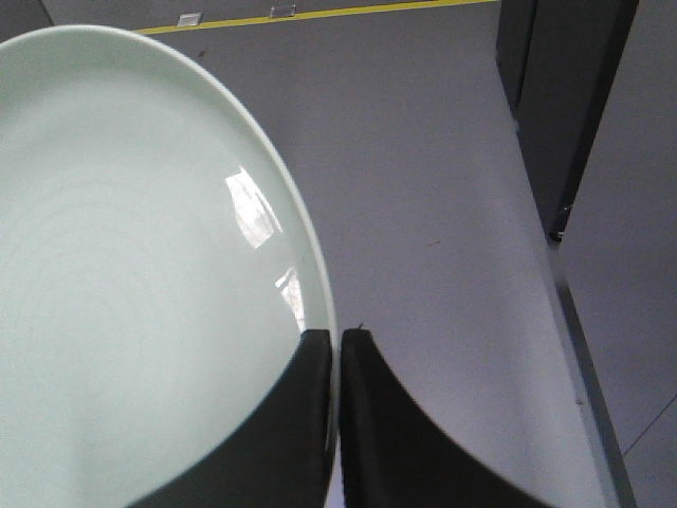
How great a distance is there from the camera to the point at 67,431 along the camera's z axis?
0.17 m

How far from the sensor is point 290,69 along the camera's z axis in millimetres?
2233

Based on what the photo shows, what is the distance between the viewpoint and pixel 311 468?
0.07 meters

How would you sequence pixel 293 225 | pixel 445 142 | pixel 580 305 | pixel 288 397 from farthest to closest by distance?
pixel 445 142
pixel 580 305
pixel 293 225
pixel 288 397

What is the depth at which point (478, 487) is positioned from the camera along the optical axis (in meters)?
0.06

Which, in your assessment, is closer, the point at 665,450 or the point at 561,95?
the point at 665,450

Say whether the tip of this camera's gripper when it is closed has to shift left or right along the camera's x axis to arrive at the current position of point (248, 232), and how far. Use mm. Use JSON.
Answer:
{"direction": "left", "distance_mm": 31}

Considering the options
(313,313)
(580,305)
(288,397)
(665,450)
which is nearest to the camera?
(288,397)

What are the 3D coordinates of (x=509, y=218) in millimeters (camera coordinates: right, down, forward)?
(368, -34, 1132)

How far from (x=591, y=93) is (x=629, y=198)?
30.2 centimetres

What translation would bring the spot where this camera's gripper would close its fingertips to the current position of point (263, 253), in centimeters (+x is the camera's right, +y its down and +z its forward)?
(-2.5, -2.4, 4.6)

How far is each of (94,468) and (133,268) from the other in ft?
0.21

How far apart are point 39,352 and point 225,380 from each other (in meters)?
0.10

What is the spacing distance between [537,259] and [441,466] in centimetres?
107.3

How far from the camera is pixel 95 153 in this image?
0.600 feet

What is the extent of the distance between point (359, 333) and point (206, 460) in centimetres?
4.8

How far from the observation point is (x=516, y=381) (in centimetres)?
94.7

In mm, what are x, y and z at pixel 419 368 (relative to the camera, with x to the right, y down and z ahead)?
(151, 258, 994)

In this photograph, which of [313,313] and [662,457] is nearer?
[313,313]

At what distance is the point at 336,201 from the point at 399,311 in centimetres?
31.5

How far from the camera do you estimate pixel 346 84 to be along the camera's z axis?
6.862ft

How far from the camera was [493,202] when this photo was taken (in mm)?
1171

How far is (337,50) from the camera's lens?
2119 millimetres

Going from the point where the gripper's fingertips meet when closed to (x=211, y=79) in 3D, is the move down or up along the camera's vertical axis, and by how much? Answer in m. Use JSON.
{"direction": "up", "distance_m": 0.078}

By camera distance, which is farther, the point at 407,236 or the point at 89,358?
the point at 407,236

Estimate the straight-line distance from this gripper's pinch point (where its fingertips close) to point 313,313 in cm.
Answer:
1.9

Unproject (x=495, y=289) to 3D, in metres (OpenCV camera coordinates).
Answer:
(0.312, 0.111, 1.046)
